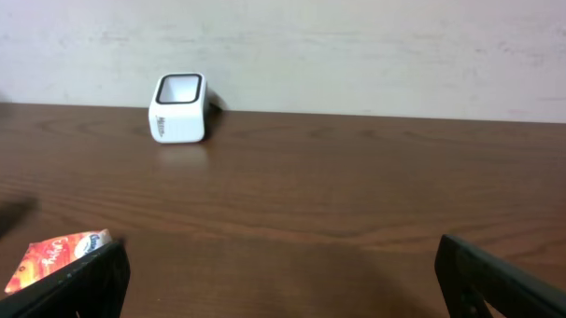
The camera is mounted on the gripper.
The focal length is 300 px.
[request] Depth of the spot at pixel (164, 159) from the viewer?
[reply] roughly 460 millimeters
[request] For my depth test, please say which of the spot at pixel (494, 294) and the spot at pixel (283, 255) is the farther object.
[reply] the spot at pixel (283, 255)
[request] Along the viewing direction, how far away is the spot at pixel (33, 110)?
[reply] roughly 635 millimeters
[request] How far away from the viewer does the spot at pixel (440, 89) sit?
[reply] roughly 550 millimeters
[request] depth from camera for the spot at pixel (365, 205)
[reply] roughly 367 millimeters
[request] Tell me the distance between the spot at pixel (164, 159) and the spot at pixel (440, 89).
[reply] roughly 491 millimeters
